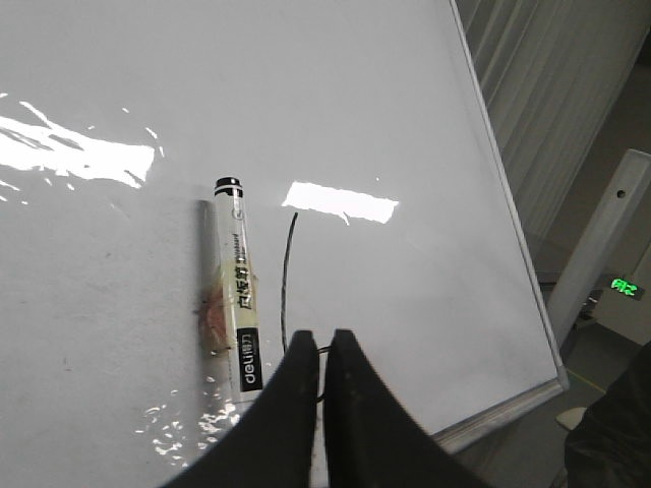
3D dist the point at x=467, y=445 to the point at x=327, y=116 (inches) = 11
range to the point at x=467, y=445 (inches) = 16
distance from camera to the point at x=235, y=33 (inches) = 13
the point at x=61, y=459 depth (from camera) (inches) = 7
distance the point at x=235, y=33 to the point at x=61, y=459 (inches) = 10
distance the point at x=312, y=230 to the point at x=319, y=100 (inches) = 4
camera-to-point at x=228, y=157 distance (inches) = 12
